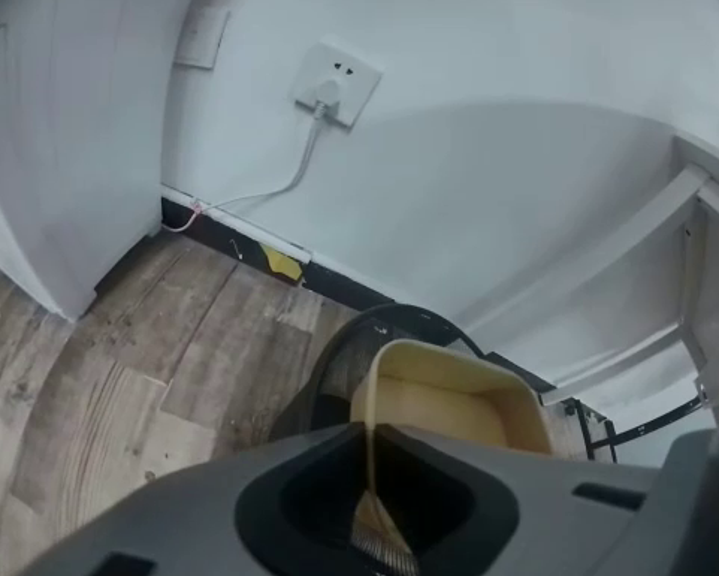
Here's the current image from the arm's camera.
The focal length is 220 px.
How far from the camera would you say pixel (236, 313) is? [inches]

15.3 in.

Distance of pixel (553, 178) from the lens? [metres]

0.273 m.

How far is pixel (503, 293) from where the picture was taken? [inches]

17.8 in.

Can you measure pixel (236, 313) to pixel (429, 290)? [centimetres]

39.4 cm.

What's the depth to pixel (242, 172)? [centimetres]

33.9 cm.

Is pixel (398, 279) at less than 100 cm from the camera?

Yes.

